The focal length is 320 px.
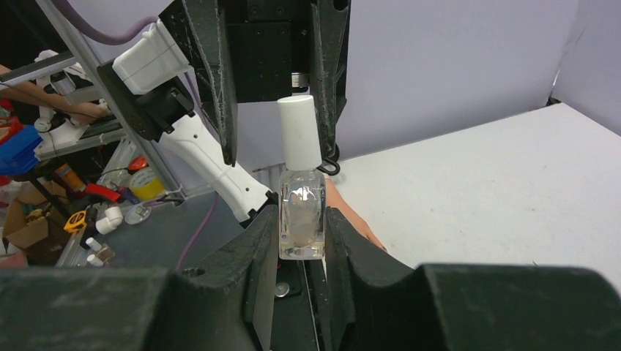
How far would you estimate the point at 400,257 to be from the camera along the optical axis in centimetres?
58.5

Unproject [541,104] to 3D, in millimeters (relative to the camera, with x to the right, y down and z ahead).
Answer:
(649, -197, 873)

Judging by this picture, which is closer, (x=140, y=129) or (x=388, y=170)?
(x=140, y=129)

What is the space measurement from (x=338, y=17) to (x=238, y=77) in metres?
0.08

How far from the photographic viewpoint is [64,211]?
1949 millimetres

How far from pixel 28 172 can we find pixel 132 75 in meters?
1.58

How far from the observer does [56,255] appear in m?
2.01

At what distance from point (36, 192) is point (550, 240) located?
109.01 inches

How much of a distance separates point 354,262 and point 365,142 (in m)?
0.81

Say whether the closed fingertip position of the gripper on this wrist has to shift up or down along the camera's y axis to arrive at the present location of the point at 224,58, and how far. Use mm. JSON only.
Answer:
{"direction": "up", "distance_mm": 75}

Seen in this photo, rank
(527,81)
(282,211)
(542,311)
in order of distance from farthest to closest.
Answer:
1. (527,81)
2. (282,211)
3. (542,311)

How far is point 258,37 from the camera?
191mm

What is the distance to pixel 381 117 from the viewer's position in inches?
32.48

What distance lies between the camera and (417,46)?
28.36 inches

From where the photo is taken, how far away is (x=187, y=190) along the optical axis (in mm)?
846

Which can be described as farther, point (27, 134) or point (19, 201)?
point (19, 201)

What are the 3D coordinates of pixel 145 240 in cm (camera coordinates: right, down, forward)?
(-39.0, 15.8, 75.7)

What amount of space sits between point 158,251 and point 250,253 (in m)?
0.73

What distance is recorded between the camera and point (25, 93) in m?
0.92

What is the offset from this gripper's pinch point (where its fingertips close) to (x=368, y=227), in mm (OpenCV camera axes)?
(121, 83, 470)

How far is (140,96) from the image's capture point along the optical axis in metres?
0.46

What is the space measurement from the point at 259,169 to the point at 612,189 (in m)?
0.77

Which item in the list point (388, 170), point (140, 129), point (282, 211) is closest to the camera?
point (282, 211)

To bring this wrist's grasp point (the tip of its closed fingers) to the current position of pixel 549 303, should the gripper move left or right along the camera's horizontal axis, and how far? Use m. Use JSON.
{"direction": "right", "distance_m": 0.027}

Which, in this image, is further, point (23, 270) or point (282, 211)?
point (282, 211)

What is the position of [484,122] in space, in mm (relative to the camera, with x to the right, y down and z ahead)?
(493, -147, 883)

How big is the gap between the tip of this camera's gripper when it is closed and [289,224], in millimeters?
14
